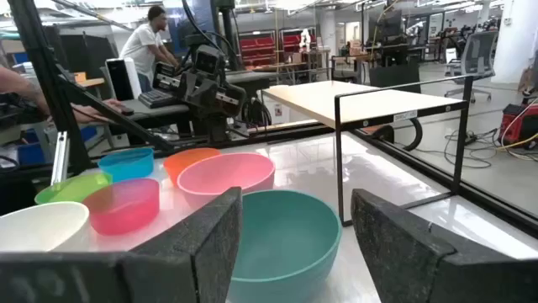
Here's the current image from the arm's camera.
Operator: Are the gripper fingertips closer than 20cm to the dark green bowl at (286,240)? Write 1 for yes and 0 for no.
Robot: 0
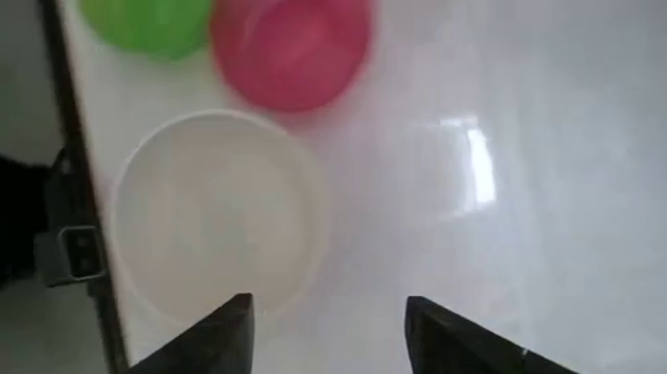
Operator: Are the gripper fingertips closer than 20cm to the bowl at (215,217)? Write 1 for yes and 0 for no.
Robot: 0
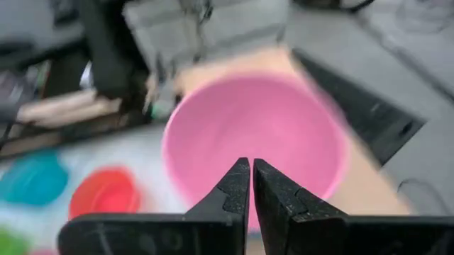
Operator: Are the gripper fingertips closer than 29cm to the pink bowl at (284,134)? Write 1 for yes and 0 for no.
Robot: 1
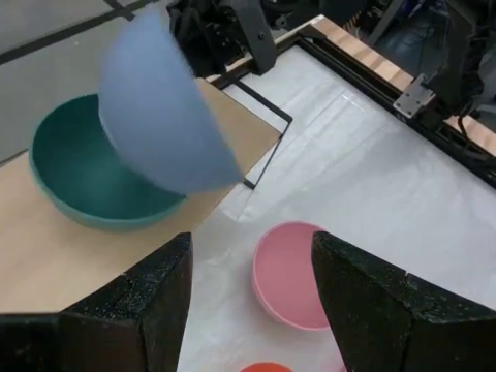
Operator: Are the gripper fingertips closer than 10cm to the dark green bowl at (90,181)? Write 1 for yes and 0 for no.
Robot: 0
